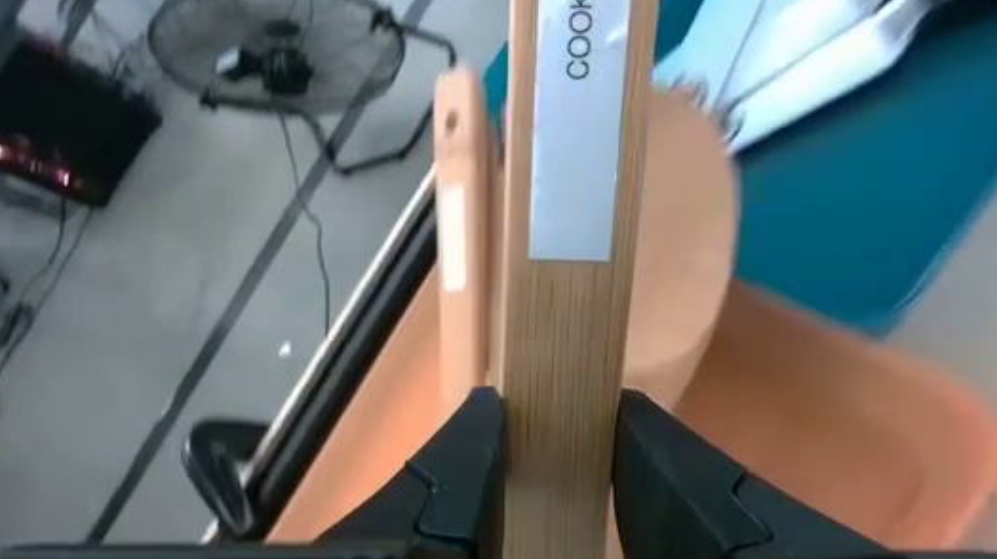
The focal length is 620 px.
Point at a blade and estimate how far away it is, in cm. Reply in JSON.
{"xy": [862, 52], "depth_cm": 24.0}
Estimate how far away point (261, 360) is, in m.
1.714
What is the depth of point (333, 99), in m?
1.537
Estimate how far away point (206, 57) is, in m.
1.378
